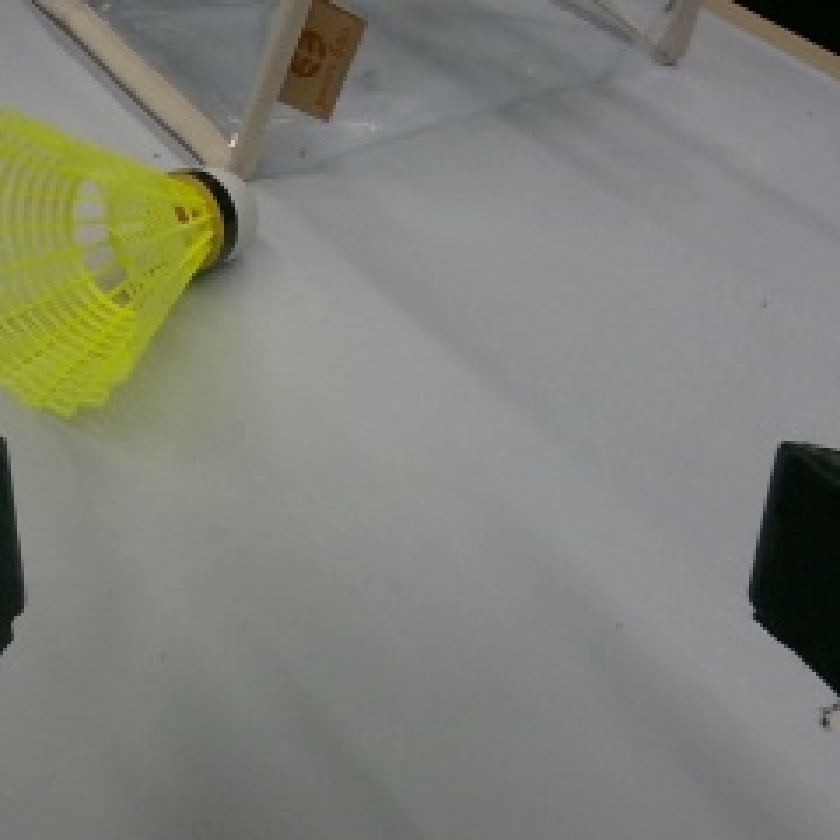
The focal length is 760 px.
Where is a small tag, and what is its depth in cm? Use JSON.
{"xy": [323, 54], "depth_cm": 22.5}
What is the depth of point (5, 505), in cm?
8.1
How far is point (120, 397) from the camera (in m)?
0.183
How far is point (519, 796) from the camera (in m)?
0.139
